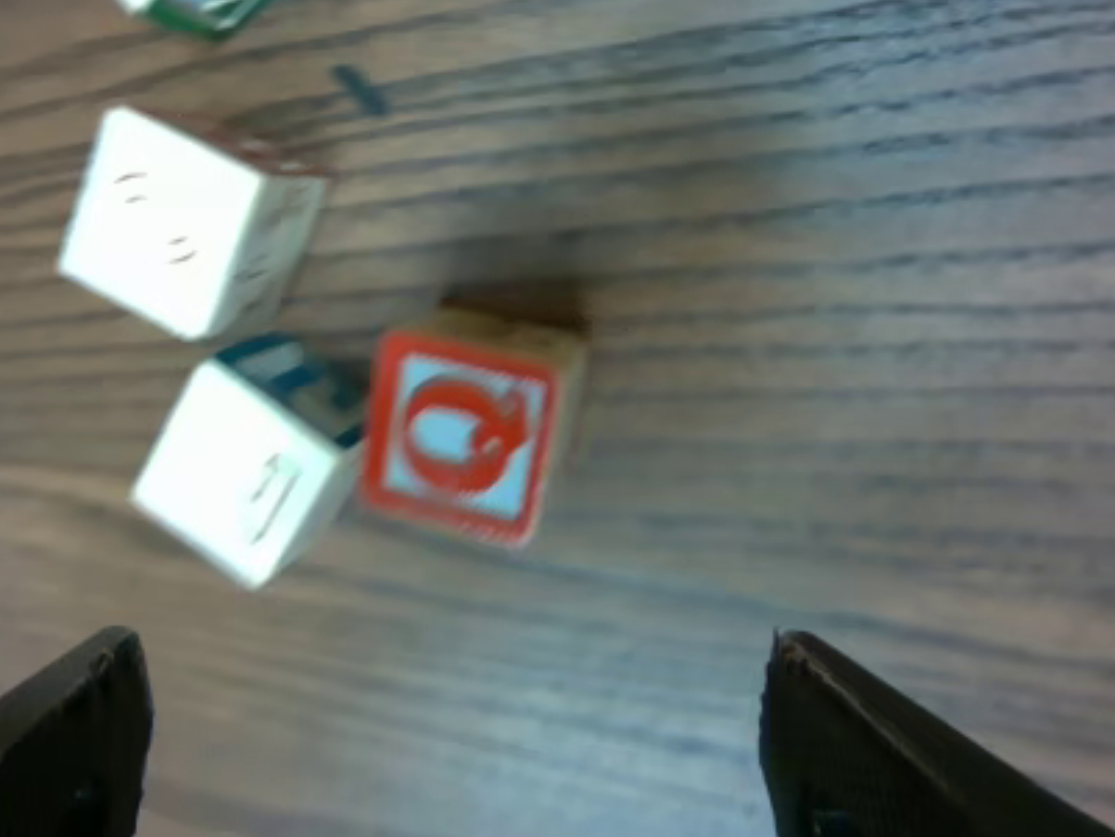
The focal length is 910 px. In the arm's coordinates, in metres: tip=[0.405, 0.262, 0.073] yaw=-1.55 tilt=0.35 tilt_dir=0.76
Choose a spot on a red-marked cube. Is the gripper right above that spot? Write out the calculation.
Red-marked cube: at (474, 371)
Going straight down, the gripper lands at: (526, 517)
Offset right in the picture ~ -0.009 m
Offset up in the picture ~ 0.023 m
Picture right, in the arm's axes = (cos(yaw), sin(yaw)) = (cos(-1.55), sin(-1.55)) = (0.021, -1.000)
Picture up, in the arm's axes = (-sin(yaw), cos(yaw)) = (1.000, 0.021)
Move = offset right * picture right + offset up * picture up = -0.009 * (0.021, -1.000) + 0.023 * (1.000, 0.021) = (0.023, 0.009) m
New position = tip + move = (0.405, 0.262) + (0.023, 0.009) = (0.428, 0.271) m
Distance to move = sqrt(0.023**2 + 0.009**2) = 0.025 m
Lined up (within 0.02 m)? 0.025 >= 0.02, so no
